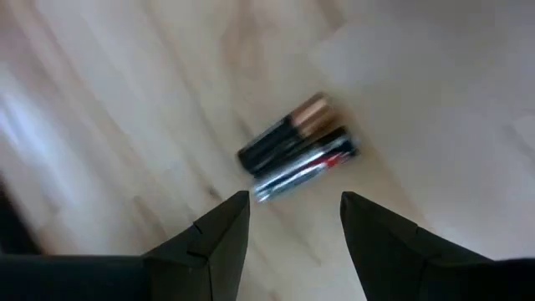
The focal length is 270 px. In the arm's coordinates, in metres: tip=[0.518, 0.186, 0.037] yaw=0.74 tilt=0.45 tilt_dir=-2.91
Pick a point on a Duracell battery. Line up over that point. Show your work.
Duracell battery: pixel (290, 133)
Spot straight below the gripper: (307, 189)
Error right in the picture ≈ -0.005 m
Error up in the picture ≈ 0.026 m
Picture right, in the arm's axes = (cos(yaw), sin(yaw)) = (cos(0.74), sin(0.74)) = (0.738, 0.674)
Picture up, in the arm's axes = (-sin(yaw), cos(yaw)) = (-0.674, 0.738)
Move = error right × picture right + error up × picture up = -0.005 × (0.738, 0.674) + 0.026 × (-0.674, 0.738) = (-0.021, 0.016) m
Target = tip + move = (0.518, 0.186) + (-0.021, 0.016) = (0.497, 0.202) m
Distance to move = √((-0.021)² + 0.016²) = 0.026 m
Lined up to begin with (within 0.02 m)? 0.026 ≥ 0.02, so no
